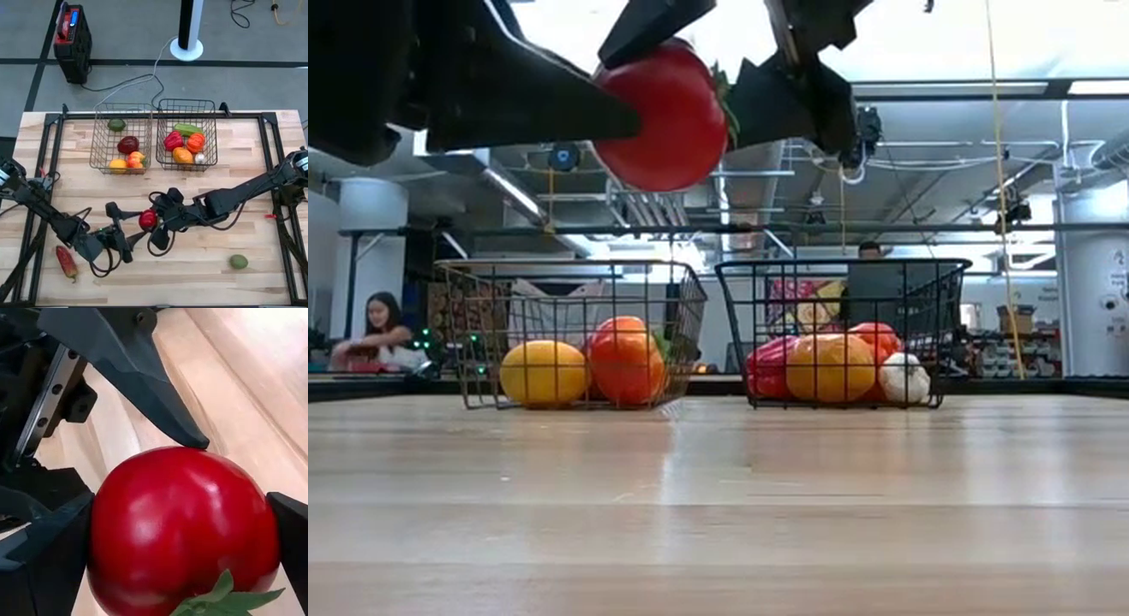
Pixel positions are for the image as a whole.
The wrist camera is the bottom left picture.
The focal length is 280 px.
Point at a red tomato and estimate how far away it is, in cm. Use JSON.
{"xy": [184, 531], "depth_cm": 7.6}
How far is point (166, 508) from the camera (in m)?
0.078
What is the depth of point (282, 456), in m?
0.270
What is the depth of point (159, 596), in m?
0.076
